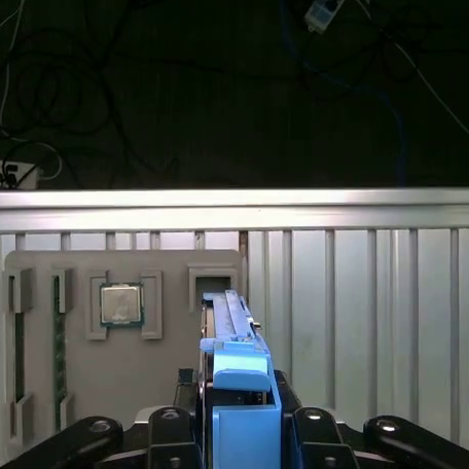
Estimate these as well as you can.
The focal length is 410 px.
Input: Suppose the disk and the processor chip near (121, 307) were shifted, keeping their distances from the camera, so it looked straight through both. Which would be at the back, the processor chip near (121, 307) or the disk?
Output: the processor chip
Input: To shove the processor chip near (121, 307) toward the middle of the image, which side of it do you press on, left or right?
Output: left
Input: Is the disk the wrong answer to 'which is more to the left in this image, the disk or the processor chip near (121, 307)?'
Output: yes
